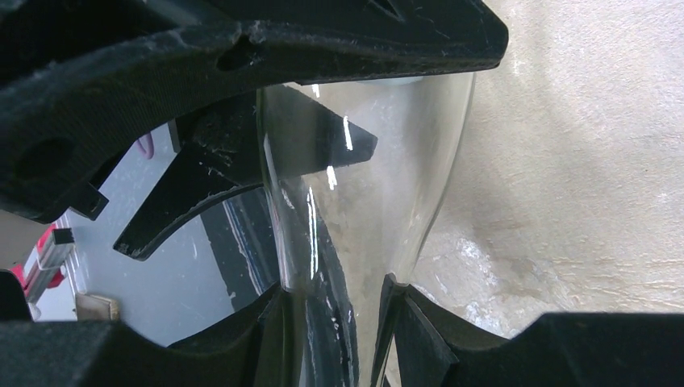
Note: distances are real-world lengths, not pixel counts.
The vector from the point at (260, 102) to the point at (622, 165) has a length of 7 inches.
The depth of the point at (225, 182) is 6 inches.
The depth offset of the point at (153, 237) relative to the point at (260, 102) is -1 inch.
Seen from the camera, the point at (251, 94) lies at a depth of 6 inches.
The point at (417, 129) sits 9 inches from the camera.
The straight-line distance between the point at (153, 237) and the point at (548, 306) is 8 inches.
